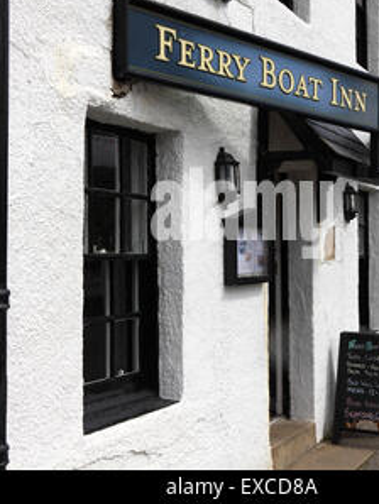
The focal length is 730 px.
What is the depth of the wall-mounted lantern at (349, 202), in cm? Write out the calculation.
Endpoints: (347, 183), (348, 222)
True span ~ 37.5 cm
Span in the image = sqrt((348 - 347)**2 + (222 - 183)**2) = 39 px
Depth = focal length * true span / span in the image = 730 * 37.5 / 39 = 701.9 cm
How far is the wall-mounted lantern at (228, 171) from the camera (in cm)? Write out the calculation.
Endpoints: (219, 147), (223, 200)
True span ~ 34.4 cm
Span in the image = sqrt((223 - 219)**2 + (200 - 147)**2) = 53 px
Depth = focal length * true span / span in the image = 730 * 34.4 / 53 = 473.8 cm
